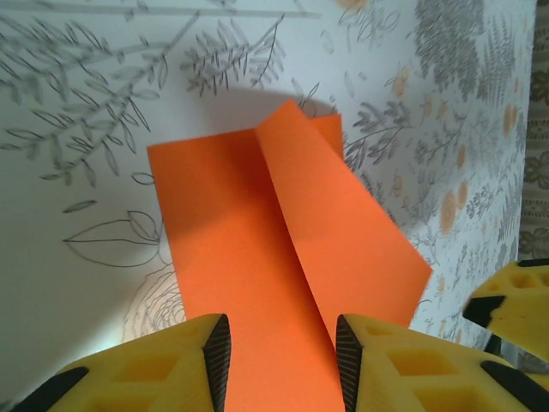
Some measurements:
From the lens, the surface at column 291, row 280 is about 0.149 m away.
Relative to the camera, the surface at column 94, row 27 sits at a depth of 0.086 m.
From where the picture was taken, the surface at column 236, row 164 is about 0.123 m away.
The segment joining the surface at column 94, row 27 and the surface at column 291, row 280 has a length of 0.115 m.
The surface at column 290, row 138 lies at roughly 0.129 m from the camera.
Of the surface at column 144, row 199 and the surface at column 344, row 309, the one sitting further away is the surface at column 344, row 309.
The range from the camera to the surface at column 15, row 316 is 0.080 m.
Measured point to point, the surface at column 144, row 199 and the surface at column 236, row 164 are 0.036 m apart.
